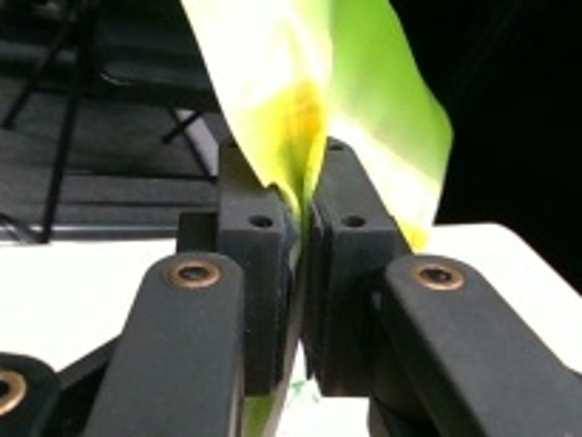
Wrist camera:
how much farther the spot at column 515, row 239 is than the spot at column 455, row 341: 58 centimetres
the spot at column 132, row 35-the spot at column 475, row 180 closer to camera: the spot at column 132, row 35
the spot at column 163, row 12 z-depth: 110 centimetres
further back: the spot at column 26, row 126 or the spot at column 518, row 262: the spot at column 26, row 126
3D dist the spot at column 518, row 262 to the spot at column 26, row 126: 120 centimetres
